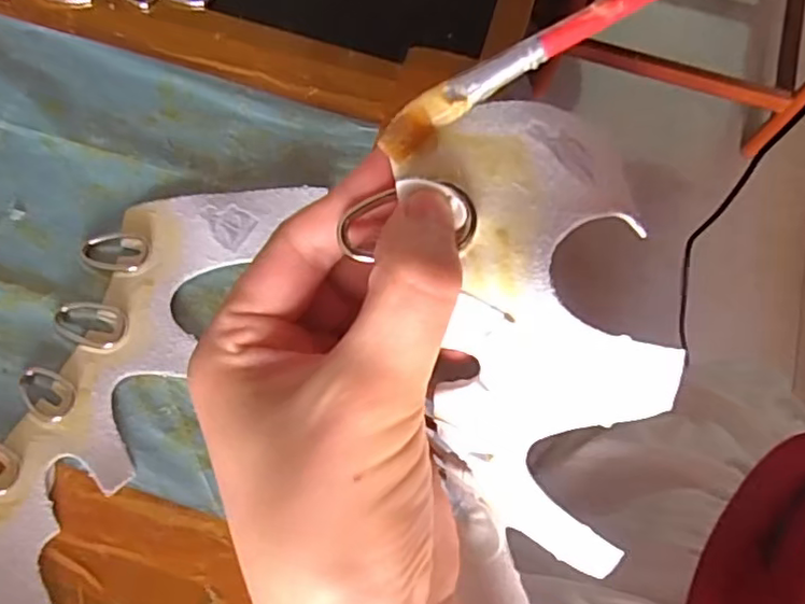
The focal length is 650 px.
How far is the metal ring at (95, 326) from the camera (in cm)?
28.8
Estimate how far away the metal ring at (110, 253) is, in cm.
30.2
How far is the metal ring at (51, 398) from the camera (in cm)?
27.8
